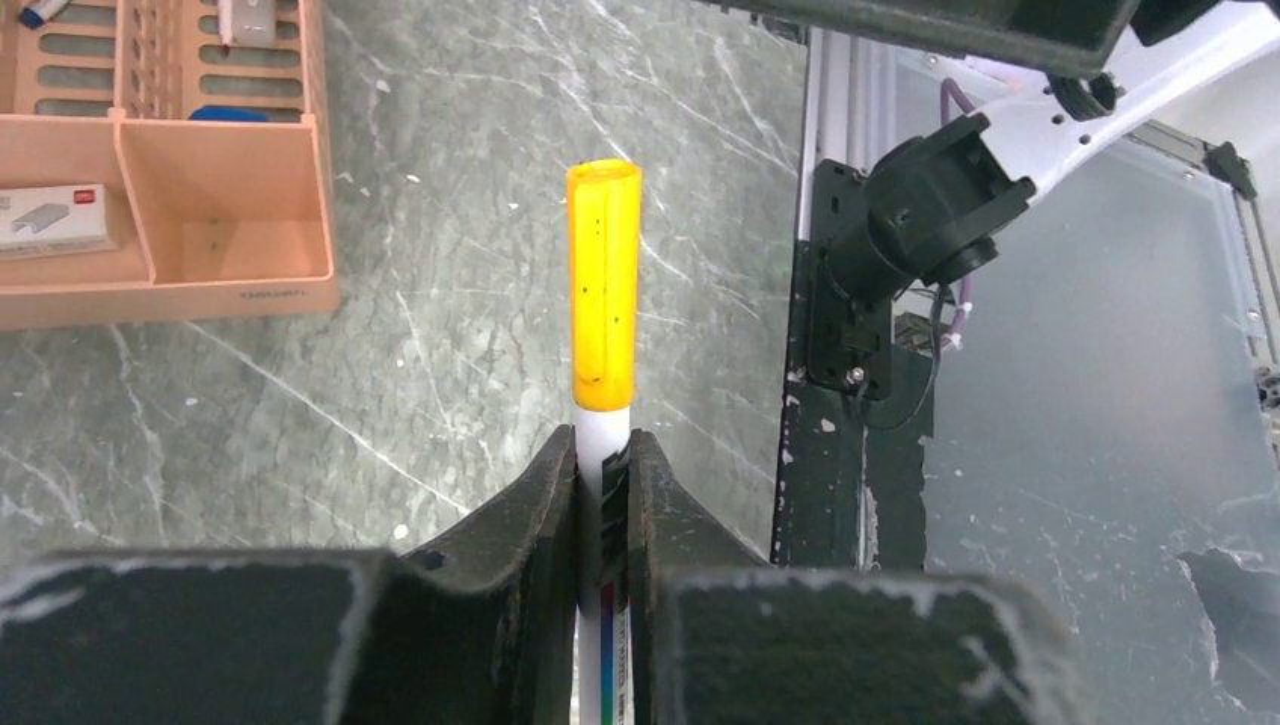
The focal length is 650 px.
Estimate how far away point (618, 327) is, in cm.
10.7
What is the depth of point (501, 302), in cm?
41.9
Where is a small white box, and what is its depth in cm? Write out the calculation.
Pixel: (55, 218)
Endpoints: (54, 188), (59, 254)
Span in pixels = sqrt((59 - 54)^2 + (254 - 188)^2) = 66 px
Real span: about 3.3 cm
Depth = focal length * real span / span in pixels = 650 * 3.3 / 66 = 32.5 cm
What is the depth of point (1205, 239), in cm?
68.2
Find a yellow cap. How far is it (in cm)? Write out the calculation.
Pixel: (606, 182)
Endpoints: (605, 160), (605, 411)
Span in pixels = 411 - 160 = 251 px
Real span: about 4.1 cm
Depth = focal length * real span / span in pixels = 650 * 4.1 / 251 = 10.6 cm
